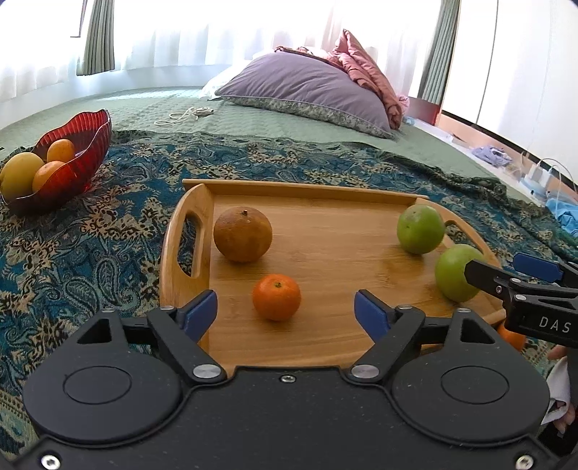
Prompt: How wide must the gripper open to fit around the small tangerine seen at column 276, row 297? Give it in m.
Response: 0.04 metres.

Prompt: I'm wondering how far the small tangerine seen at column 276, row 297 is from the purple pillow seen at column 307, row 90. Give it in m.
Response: 0.88 metres.

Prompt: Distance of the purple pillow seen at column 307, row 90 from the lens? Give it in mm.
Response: 875 millimetres.

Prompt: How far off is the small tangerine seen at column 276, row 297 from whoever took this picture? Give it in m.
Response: 0.18 metres.

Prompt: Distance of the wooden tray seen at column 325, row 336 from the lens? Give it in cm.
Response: 19 centimetres.

